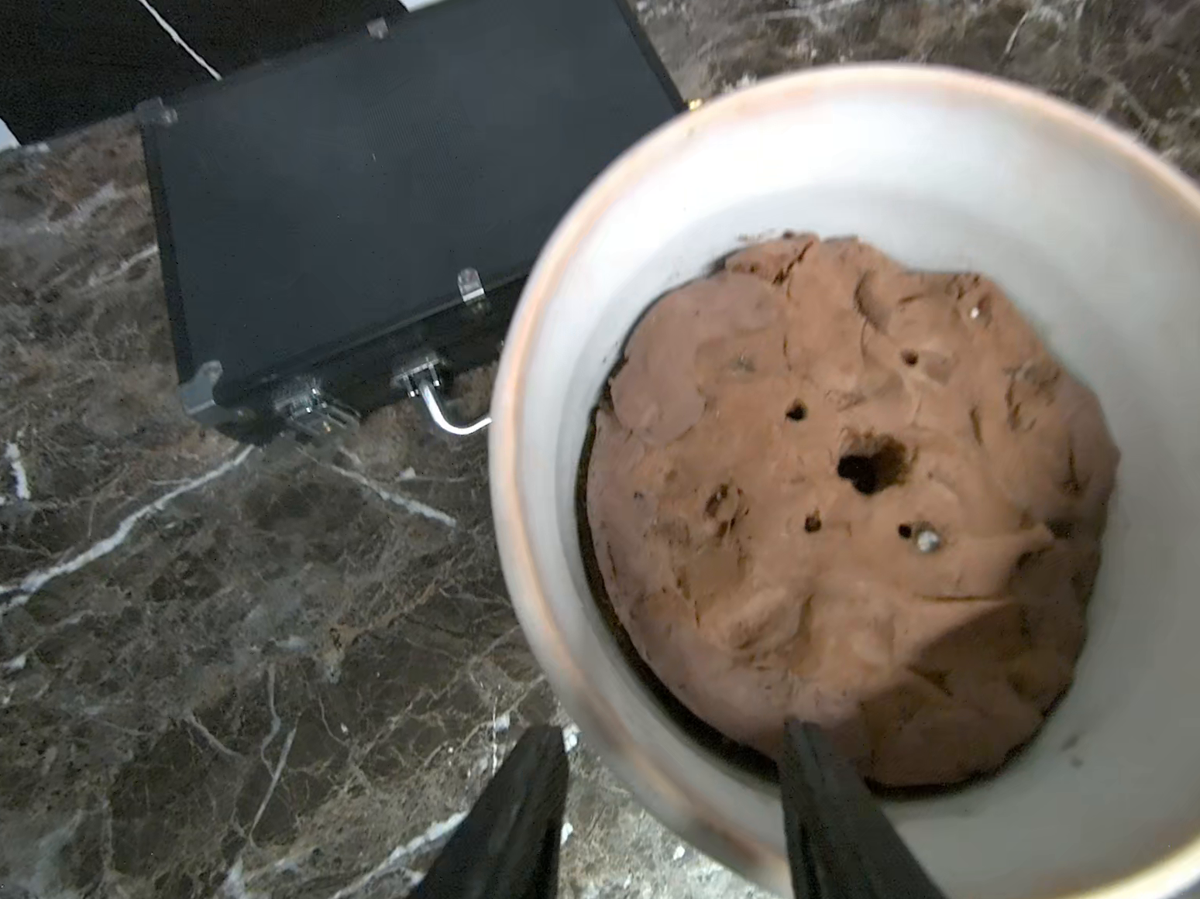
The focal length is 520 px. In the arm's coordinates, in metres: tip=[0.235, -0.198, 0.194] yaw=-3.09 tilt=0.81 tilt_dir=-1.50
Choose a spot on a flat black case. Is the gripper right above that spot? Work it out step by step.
Flat black case: pixel (358, 200)
Where the gripper would land: (674, 708)
Offset right in the image ~ -0.172 m
Offset up in the image ~ 0.232 m
Image right, in the arm's axes = (cos(yaw), sin(yaw)) = (cos(-3.09), sin(-3.09)) = (-0.999, -0.052)
Image up, in the arm's axes = (-sin(yaw), cos(yaw)) = (0.052, -0.999)
Move = offset right * image right + offset up * image up = -0.172 * (-0.999, -0.052) + 0.232 * (0.052, -0.999) = (0.184, -0.223) m
Goal = tip + move = (0.235, -0.198) + (0.184, -0.223) = (0.419, -0.421) m
Length of the move = sqrt(0.184**2 + (-0.223)**2) = 0.289 m
Lined up (within 0.02 m)? 0.289 >= 0.02, so no
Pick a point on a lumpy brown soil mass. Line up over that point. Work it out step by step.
Lumpy brown soil mass: pixel (841, 523)
Where the gripper would land: (674, 708)
Offset right in the image ~ 0.055 m
Offset up in the image ~ 0.052 m
Image right, in the arm's axes = (cos(yaw), sin(yaw)) = (cos(-3.09), sin(-3.09)) = (-0.999, -0.052)
Image up, in the arm's axes = (-sin(yaw), cos(yaw)) = (0.052, -0.999)
Move = offset right * image right + offset up * image up = 0.055 * (-0.999, -0.052) + 0.052 * (0.052, -0.999) = (-0.052, -0.055) m
Goal = tip + move = (0.235, -0.198) + (-0.052, -0.055) = (0.183, -0.253) m
Length of the move = sqrt((-0.052)**2 + (-0.055)**2) = 0.076 m
Lined up before moving (within 0.02 m)? 0.076 >= 0.02, so no
